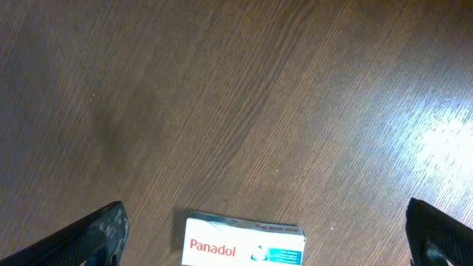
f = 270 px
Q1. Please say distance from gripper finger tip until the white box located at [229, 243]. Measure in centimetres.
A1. Roughly 19.8 centimetres.

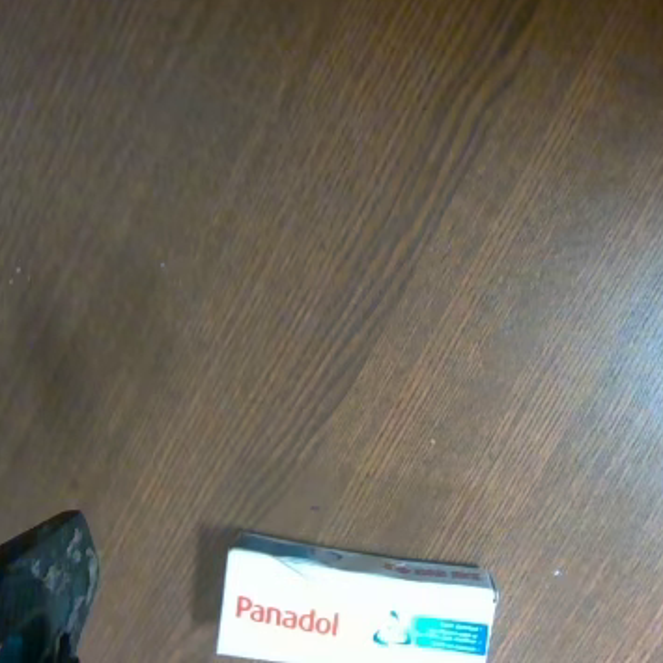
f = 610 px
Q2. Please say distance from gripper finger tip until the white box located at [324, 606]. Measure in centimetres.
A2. Roughly 19.8 centimetres.

